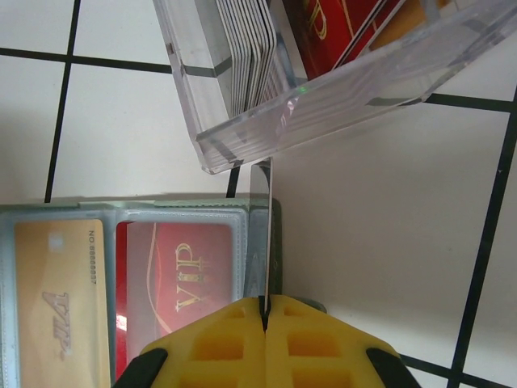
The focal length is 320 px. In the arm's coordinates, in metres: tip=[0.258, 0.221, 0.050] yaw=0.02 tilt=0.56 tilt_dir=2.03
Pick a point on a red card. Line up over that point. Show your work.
Red card: at (178, 280)
Where the gripper would land: (290, 283)
Error right in the picture ≈ -0.047 m
Error up in the picture ≈ 0.000 m
Picture right, in the arm's axes = (cos(yaw), sin(yaw)) = (cos(0.02), sin(0.02)) = (1.000, 0.020)
Picture up, in the arm's axes = (-sin(yaw), cos(yaw)) = (-0.020, 1.000)
Move = error right · picture right + error up · picture up = -0.047 · (1.000, 0.020) + 0.000 · (-0.020, 1.000) = (-0.047, -0.001) m
Goal = tip + move = (0.258, 0.221) + (-0.047, -0.001) = (0.211, 0.220) m
Length of the move = √((-0.047)² + (-0.001)²) = 0.047 m
Lined up to begin with (within 0.02 m)? 0.047 ≥ 0.02, so no
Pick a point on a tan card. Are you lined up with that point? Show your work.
Tan card: at (60, 254)
Where the gripper would land: (290, 283)
Error right in the picture ≈ -0.112 m
Error up in the picture ≈ 0.010 m
Picture right, in the arm's axes = (cos(yaw), sin(yaw)) = (cos(0.02), sin(0.02)) = (1.000, 0.020)
Picture up, in the arm's axes = (-sin(yaw), cos(yaw)) = (-0.020, 1.000)
Move = error right · picture right + error up · picture up = -0.112 · (1.000, 0.020) + 0.010 · (-0.020, 1.000) = (-0.112, 0.008) m
Goal = tip + move = (0.258, 0.221) + (-0.112, 0.008) = (0.146, 0.229) m
Length of the move = √((-0.112)² + 0.008²) = 0.112 m
Lined up (within 0.02 m)? 0.112 ≥ 0.02, so no
